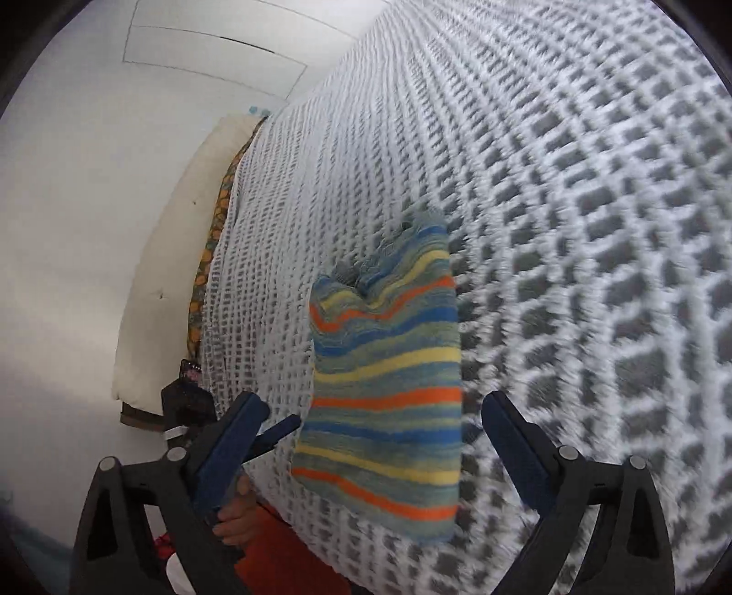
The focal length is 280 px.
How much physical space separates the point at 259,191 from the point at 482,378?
0.903 meters

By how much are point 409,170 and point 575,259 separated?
22.7cm

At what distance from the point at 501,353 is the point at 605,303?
0.072 m

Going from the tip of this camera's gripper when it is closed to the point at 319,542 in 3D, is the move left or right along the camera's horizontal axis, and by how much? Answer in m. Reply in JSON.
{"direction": "left", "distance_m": 0.065}

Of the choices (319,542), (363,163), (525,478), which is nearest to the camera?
(525,478)

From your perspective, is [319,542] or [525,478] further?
[319,542]

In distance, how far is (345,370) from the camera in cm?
26.2

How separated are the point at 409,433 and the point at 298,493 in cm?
25.0

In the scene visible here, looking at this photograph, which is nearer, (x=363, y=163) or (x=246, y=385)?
(x=363, y=163)

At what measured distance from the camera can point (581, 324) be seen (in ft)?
0.395

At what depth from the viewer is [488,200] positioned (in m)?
0.194

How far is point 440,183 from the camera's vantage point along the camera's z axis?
244 mm

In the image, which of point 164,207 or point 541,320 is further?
point 164,207

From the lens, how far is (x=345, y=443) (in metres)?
0.237

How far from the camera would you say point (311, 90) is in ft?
3.008

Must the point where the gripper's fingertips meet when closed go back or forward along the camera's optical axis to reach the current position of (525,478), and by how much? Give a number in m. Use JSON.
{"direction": "back", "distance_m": 0.059}

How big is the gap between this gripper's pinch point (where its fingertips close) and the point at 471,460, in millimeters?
89

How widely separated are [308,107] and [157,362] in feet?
3.751

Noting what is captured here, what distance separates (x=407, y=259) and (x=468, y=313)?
3.21 inches

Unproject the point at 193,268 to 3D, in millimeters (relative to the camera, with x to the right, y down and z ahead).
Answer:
(-711, -180, 958)

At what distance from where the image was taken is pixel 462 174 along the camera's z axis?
0.221 meters

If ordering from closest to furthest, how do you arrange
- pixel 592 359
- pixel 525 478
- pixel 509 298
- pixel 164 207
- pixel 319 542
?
pixel 525 478, pixel 592 359, pixel 509 298, pixel 319 542, pixel 164 207

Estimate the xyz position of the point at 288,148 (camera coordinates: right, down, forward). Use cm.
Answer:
(-29.2, -58.4, 84.2)

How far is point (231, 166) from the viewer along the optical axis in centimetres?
97.9

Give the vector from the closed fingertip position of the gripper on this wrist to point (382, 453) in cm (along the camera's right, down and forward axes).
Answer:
(0.8, 7.2, 7.2)

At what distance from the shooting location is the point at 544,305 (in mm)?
143

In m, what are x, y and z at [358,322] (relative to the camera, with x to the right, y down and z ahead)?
(-0.012, 0.008, 0.261)
